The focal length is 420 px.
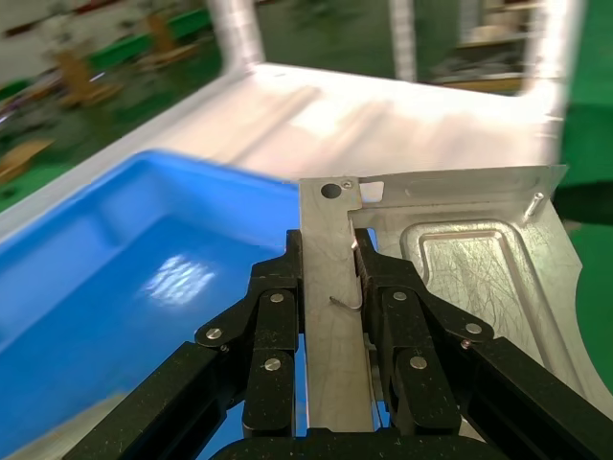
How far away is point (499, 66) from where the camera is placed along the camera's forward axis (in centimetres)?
135.2

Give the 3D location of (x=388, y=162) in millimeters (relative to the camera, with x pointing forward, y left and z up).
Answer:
(466, -91, 75)

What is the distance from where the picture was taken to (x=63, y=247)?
36.5cm

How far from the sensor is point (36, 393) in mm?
311

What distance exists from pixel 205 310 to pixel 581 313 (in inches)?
20.28

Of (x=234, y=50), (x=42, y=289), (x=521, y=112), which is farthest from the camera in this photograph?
(x=234, y=50)

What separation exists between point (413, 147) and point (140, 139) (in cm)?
36.2

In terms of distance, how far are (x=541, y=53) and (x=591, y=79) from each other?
74.9 centimetres

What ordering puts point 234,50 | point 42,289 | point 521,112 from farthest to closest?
point 234,50, point 521,112, point 42,289

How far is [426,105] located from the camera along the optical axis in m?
0.543

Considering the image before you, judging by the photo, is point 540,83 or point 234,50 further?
point 234,50

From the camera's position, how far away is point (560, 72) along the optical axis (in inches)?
18.24

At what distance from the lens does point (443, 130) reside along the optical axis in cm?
49.6

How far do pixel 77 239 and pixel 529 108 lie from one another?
1.672 feet

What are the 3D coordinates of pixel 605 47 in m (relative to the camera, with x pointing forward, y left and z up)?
(1.164, -0.828, 0.505)

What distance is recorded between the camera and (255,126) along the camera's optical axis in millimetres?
568

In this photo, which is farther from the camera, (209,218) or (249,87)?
(249,87)

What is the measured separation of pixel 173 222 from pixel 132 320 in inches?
4.68

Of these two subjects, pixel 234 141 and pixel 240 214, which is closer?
pixel 240 214

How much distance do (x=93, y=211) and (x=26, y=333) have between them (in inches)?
4.71

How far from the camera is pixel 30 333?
352 mm

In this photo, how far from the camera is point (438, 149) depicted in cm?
47.2

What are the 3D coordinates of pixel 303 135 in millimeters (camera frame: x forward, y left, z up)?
(532, 4, 120)
